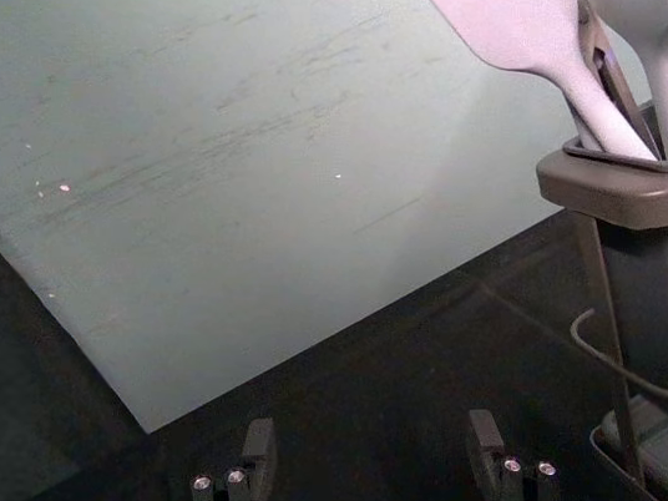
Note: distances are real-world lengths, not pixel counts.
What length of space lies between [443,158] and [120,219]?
0.475 metres

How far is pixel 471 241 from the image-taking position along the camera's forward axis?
827 millimetres

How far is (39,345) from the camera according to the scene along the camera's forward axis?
0.612 meters

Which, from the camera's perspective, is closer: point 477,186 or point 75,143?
point 75,143

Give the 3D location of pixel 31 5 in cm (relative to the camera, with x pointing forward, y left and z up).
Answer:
(54.8, 33.7, 27.3)

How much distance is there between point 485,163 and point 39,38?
2.082ft

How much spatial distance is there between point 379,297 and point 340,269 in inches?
3.40

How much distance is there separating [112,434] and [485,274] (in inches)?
20.96

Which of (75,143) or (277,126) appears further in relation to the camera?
(277,126)

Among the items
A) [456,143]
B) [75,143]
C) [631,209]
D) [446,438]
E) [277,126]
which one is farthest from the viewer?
[456,143]

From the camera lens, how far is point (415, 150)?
0.744m

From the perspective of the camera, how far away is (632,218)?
0.192 m

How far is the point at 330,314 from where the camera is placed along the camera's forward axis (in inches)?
30.82

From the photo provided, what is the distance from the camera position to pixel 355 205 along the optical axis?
0.740 m

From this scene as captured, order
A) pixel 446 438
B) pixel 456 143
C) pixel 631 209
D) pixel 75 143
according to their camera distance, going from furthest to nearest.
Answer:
pixel 456 143, pixel 75 143, pixel 446 438, pixel 631 209

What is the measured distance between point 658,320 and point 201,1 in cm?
58.9

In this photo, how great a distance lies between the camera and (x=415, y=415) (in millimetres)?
422

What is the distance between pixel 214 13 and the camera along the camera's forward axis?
0.604m

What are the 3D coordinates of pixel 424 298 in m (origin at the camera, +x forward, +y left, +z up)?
(0.546, -0.101, -0.053)

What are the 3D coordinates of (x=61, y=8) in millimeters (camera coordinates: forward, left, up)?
(556, 309, 275)

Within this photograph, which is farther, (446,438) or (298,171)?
(298,171)

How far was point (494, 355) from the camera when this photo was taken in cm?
44.5

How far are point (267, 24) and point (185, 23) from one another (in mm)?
101
